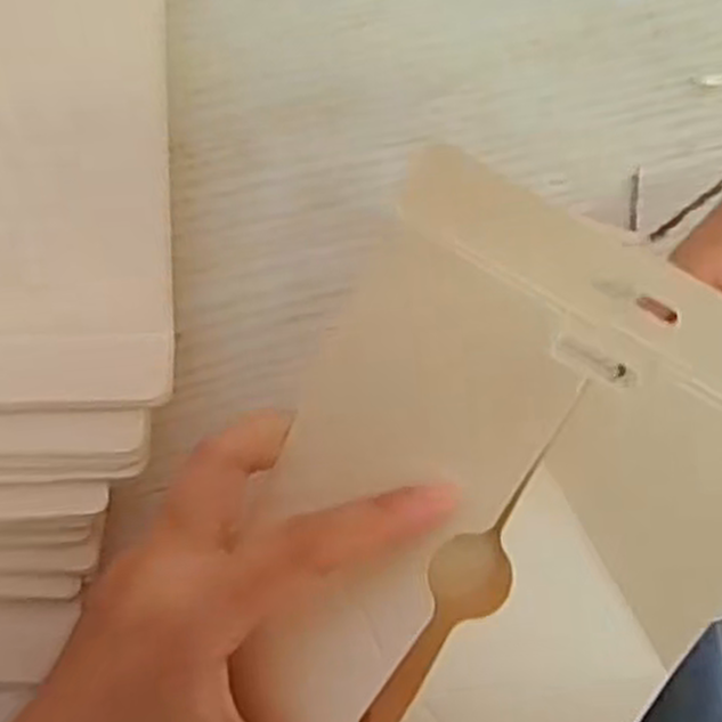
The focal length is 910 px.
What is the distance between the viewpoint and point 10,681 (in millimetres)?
280

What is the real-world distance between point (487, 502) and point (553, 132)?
14.4cm

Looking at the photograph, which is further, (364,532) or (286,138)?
(286,138)

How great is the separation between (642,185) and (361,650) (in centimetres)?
18.7

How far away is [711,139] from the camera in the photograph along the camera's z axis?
329 millimetres

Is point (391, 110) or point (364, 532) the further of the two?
point (391, 110)

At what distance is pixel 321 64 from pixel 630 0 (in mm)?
109

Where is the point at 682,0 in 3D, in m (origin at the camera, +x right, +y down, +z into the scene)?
(0.111, -0.118, 0.339)

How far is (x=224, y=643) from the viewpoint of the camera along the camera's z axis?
23.3 centimetres

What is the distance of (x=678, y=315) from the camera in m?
0.227

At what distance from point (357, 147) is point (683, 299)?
0.435 ft

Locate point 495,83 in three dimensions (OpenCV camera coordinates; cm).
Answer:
(4.6, -8.8, 33.0)

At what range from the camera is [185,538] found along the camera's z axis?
0.809 ft

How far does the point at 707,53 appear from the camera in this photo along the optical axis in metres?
0.336

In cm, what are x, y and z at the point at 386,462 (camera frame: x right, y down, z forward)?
(0.7, 3.0, 25.4)

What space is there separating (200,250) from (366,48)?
86 millimetres

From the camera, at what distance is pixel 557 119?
0.331 metres

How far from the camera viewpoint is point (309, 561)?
9.03 inches

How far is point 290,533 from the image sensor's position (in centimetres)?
23.5

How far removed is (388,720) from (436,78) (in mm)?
210
